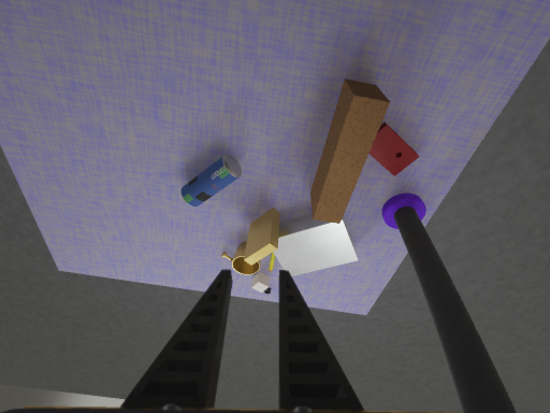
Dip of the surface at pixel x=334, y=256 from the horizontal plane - 0°
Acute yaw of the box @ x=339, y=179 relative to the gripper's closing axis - 81°
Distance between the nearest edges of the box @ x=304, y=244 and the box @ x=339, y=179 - 2.5 centimetres
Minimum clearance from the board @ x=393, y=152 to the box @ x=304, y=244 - 12.8 centimetres
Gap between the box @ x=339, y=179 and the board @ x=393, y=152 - 1.2 centimetres
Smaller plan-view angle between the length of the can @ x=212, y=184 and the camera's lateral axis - 38°
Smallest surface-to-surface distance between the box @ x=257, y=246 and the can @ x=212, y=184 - 11.8 centimetres
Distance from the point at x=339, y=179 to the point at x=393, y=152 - 13.6 centimetres
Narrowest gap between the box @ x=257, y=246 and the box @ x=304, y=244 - 1.1 centimetres
